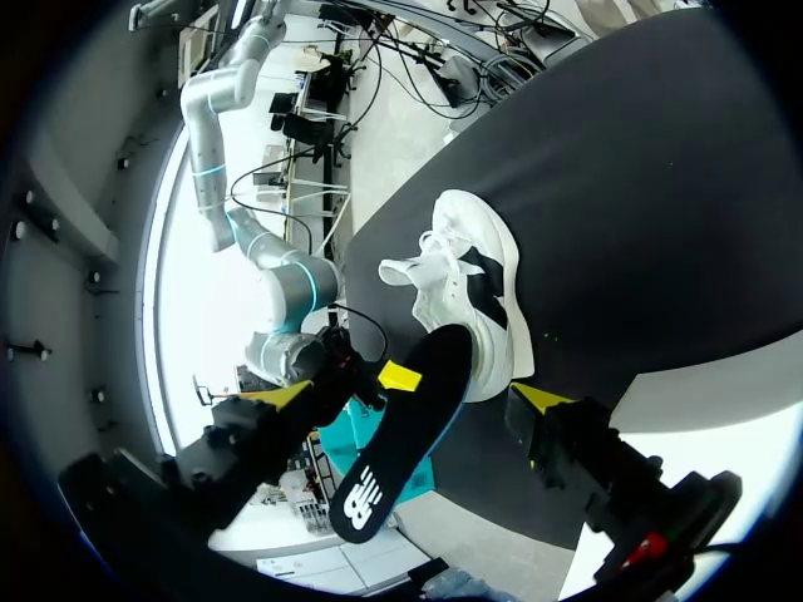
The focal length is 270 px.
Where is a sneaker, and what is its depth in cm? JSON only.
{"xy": [461, 275], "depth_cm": 29.3}
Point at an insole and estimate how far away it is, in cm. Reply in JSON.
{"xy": [419, 417], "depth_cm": 22.4}
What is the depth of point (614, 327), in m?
0.215
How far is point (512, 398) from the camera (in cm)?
9.6
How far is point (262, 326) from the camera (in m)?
0.393
